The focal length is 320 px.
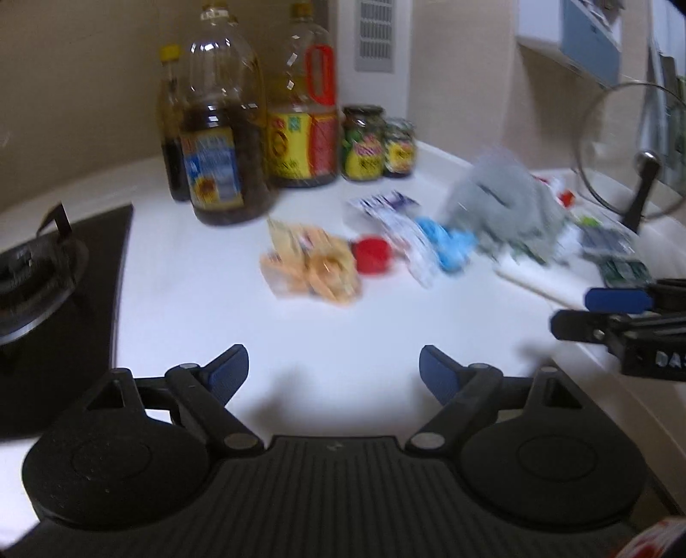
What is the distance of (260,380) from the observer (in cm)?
21.5

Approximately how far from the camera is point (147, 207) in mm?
452

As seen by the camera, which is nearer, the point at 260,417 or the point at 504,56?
the point at 260,417

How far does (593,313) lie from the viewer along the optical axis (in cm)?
13.8

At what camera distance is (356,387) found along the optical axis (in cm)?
21.1

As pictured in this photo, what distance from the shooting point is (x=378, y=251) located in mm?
307

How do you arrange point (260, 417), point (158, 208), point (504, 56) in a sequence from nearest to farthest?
point (260, 417), point (504, 56), point (158, 208)

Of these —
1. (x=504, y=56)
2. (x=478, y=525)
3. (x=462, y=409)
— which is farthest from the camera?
(x=504, y=56)

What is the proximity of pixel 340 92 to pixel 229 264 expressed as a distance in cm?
34.7

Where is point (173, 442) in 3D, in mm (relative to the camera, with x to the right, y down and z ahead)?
(-35, 36, 55)

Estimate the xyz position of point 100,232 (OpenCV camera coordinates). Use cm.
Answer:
(-35.5, -6.1, 38.5)

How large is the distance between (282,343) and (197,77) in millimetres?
296

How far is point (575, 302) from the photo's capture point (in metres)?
0.255

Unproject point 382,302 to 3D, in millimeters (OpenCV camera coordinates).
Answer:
(44, 26, 284)

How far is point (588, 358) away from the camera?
216mm

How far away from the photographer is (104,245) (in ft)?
1.162

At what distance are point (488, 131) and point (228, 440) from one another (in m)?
0.478

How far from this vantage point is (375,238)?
1.021 ft

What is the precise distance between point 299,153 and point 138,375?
36.1 cm

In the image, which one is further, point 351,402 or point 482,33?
point 482,33

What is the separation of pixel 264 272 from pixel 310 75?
1.001ft

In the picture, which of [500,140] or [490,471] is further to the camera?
[500,140]

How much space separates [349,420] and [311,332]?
0.273 feet
